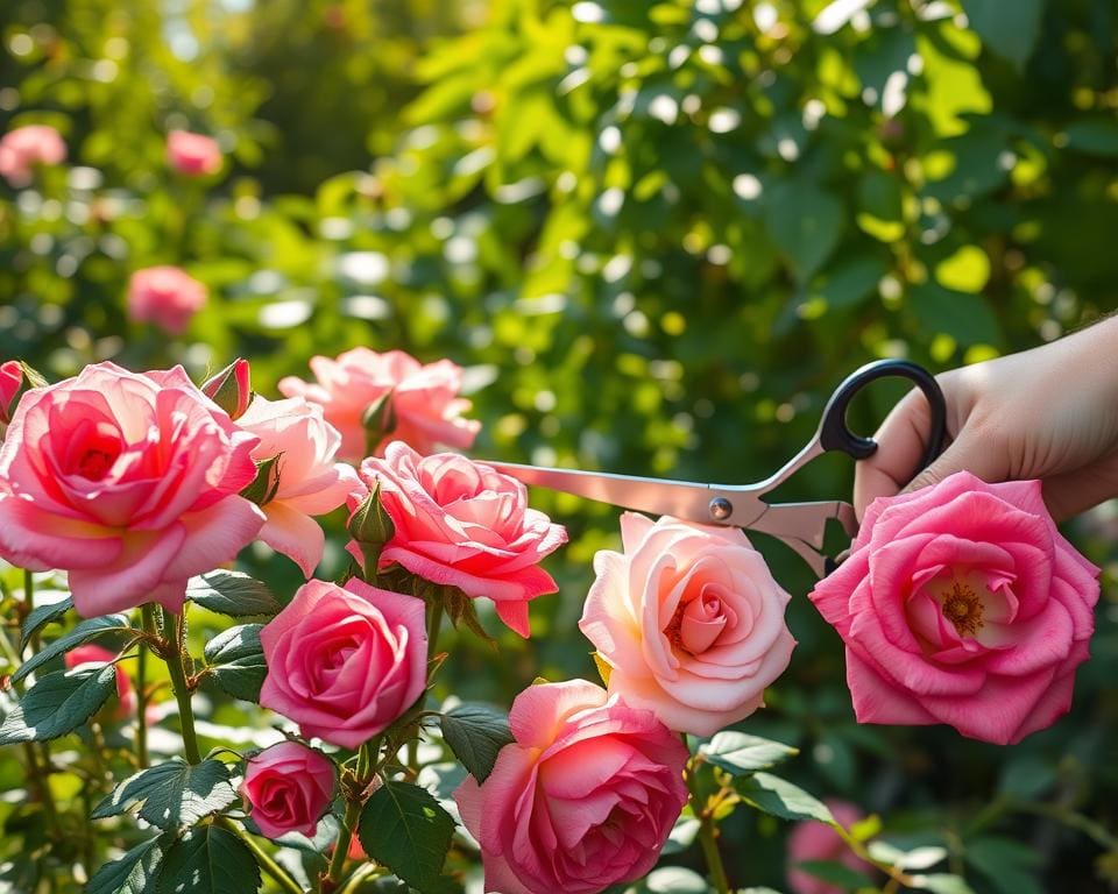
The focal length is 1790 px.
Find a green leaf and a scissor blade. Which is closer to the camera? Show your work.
Green leaf: at (171, 793), depth ≈ 66.9 cm
Scissor blade: at (622, 489), depth ≈ 79.7 cm
Depths: 66.9 < 79.7
Answer: green leaf
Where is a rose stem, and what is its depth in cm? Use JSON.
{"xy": [181, 681], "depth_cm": 69.3}
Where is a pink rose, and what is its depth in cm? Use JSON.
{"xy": [962, 609], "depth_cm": 68.0}
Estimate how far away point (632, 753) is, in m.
0.672
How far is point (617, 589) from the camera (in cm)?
69.0
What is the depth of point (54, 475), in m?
0.627
